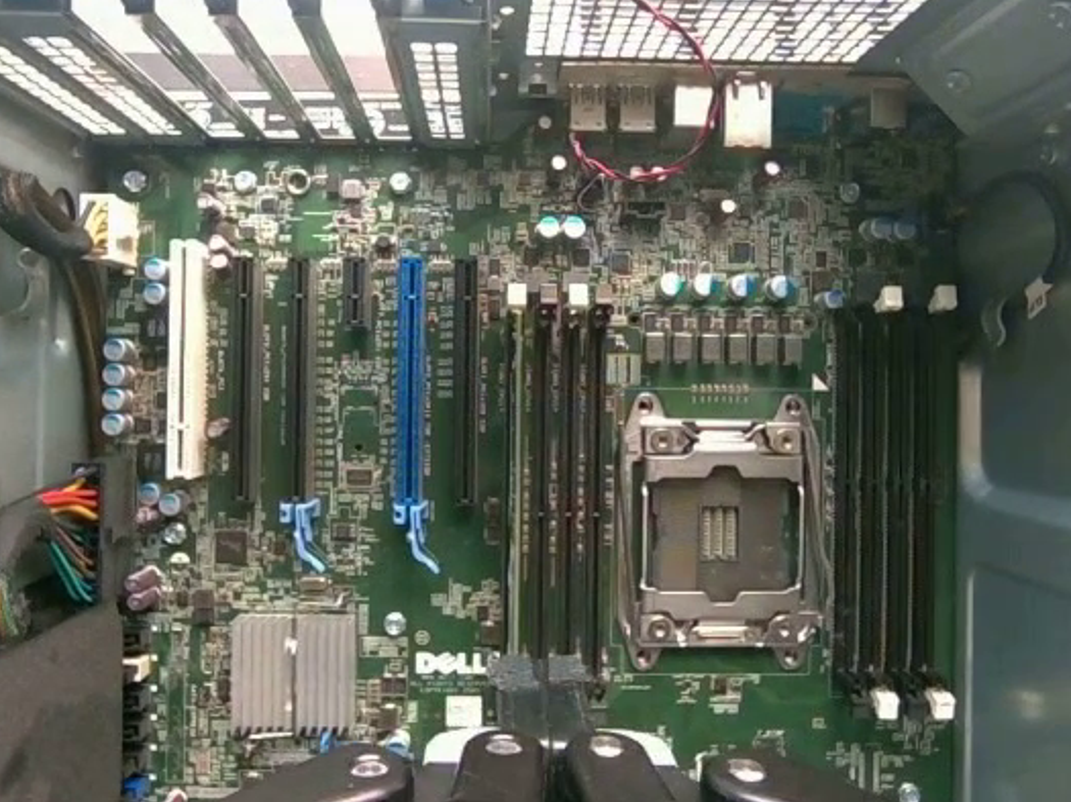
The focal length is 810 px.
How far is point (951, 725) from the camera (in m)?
0.305
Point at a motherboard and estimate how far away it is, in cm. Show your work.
Pixel: (466, 411)
Opposite edges: (139, 463), (949, 463)
Span in the image = 949 - 139 = 810 px
Physical span: about 30.7 cm
Distance = focal length * physical span / span in the image = 810 * 30.7 / 810 = 30.7 cm
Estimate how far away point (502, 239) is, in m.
0.306
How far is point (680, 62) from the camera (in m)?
0.272
